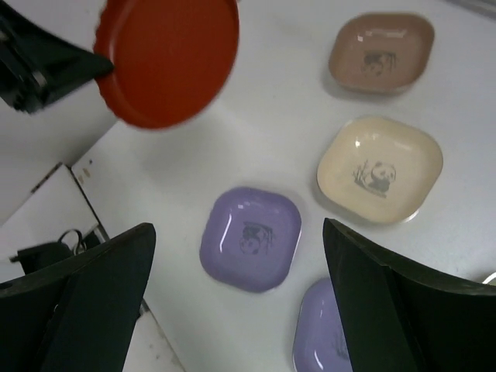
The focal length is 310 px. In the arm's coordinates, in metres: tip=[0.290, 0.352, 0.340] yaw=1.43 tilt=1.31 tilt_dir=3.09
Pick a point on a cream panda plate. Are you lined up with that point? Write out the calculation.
Cream panda plate: at (380, 170)
Spot straight below the gripper: (317, 287)
Gap right in the image ≈ 0.105 m
Gap up in the image ≈ 0.157 m
Image right, in the arm's axes = (cos(yaw), sin(yaw)) = (cos(1.43), sin(1.43)) = (0.140, 0.990)
Image up, in the arm's axes = (-sin(yaw), cos(yaw)) = (-0.990, 0.140)
Move = gap right × image right + gap up × image up = 0.105 × (0.140, 0.990) + 0.157 × (-0.990, 0.140) = (-0.141, 0.126) m
Target = tip + move = (0.290, 0.352) + (-0.141, 0.126) = (0.149, 0.478) m
Length of the move = √((-0.141)² + 0.126²) = 0.189 m
Lined up (within 0.02 m)? 0.189 ≥ 0.02, so no
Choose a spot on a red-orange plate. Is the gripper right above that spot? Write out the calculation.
Red-orange plate: at (171, 49)
Spot straight below the gripper: (317, 287)
Gap right in the image ≈ -0.094 m
Gap up in the image ≈ 0.212 m
Image right, in the arm's axes = (cos(yaw), sin(yaw)) = (cos(1.43), sin(1.43)) = (0.140, 0.990)
Image up, in the arm's axes = (-sin(yaw), cos(yaw)) = (-0.990, 0.140)
Move = gap right × image right + gap up × image up = -0.094 × (0.140, 0.990) + 0.212 × (-0.990, 0.140) = (-0.223, -0.063) m
Target = tip + move = (0.290, 0.352) + (-0.223, -0.063) = (0.067, 0.289) m
Length of the move = √((-0.223)² + (-0.063)²) = 0.232 m
Lined up (within 0.02 m)? 0.232 ≥ 0.02, so no
